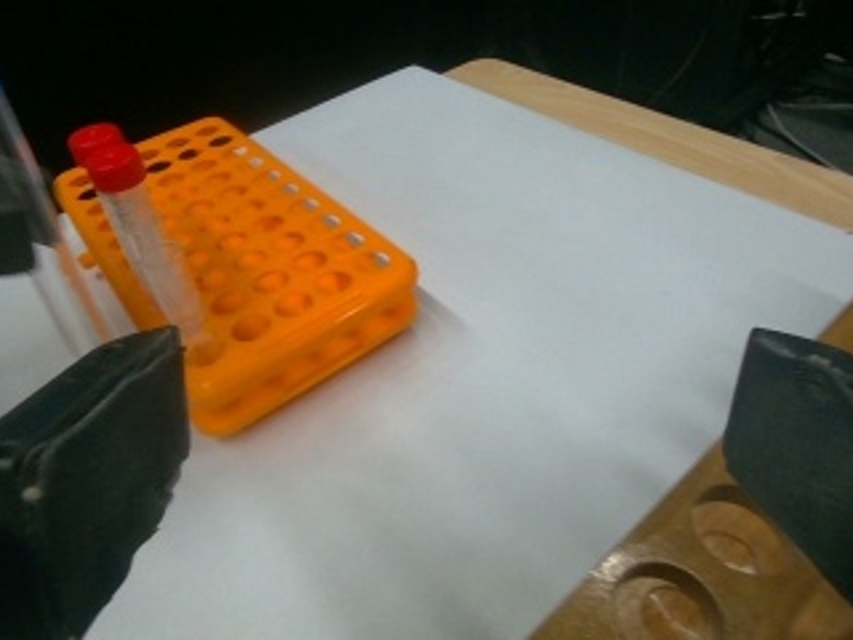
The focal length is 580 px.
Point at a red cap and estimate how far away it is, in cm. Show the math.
Position in the image: (115, 166)
Edge pixels: (92, 177), (139, 158)
Size in the image = sqrt((139 - 92)^2 + (177 - 158)^2) = 51 px
Real size: about 1.9 cm
Distance = focal length * real size / size in the image = 580 * 1.9 / 51 = 21.6 cm
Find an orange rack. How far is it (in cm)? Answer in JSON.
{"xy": [305, 278], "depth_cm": 28.0}
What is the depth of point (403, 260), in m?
0.28
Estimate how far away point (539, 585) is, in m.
0.21
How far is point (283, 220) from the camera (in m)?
0.32
